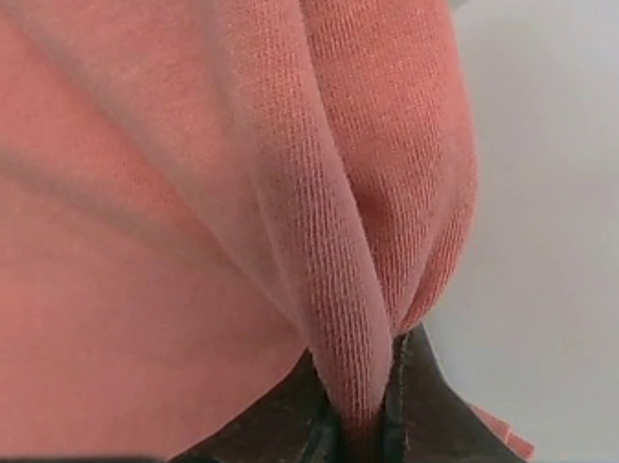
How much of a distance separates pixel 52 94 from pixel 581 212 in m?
0.309

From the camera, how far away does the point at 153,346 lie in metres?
0.207

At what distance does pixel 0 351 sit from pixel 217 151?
0.116 meters

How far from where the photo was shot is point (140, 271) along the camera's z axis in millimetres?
203

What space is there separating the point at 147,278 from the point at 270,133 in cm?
10.1

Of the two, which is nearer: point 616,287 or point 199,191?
point 199,191

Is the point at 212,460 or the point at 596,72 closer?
the point at 212,460

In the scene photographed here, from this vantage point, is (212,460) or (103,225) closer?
(212,460)

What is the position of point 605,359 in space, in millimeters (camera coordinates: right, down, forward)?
(175, 76, 410)

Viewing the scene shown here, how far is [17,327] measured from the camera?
0.226m

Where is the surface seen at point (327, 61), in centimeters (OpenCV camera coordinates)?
(0.3, -3.0, 12.7)

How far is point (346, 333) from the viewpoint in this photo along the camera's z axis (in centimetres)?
10.8

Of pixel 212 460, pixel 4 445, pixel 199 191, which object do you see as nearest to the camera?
pixel 212 460

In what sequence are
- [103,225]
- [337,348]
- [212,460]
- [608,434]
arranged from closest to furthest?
[212,460], [337,348], [103,225], [608,434]

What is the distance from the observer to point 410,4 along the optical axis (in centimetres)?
12.2

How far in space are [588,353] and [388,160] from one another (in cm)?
34.3

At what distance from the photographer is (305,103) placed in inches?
4.45

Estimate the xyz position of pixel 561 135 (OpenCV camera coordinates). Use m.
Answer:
(0.147, -0.056, 0.407)

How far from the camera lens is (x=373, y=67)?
12.4 cm

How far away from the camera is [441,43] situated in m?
0.123

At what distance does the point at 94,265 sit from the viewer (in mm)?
212

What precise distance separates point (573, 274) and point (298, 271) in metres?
0.348
